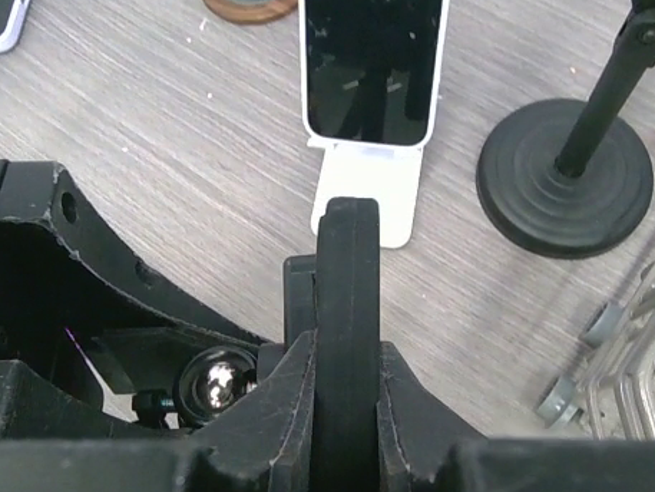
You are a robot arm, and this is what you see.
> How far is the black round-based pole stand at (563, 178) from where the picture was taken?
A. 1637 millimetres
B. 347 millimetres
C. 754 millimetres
B
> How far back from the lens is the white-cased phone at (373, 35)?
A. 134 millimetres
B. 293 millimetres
B
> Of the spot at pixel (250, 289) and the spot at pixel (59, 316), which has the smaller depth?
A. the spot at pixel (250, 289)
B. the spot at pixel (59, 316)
B
